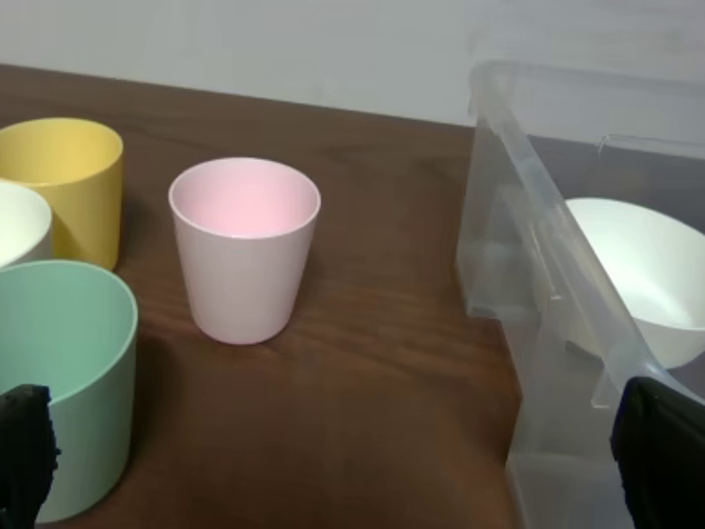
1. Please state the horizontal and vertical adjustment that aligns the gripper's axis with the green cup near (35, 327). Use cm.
Left by 12.4 centimetres, down by 8.7 centimetres
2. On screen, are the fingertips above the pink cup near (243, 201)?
No
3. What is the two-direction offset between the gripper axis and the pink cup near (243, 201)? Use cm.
Left by 4.6 centimetres, down by 7.7 centimetres
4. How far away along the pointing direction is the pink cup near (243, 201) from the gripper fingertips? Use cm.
23.7 centimetres
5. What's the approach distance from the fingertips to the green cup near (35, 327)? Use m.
0.133 metres
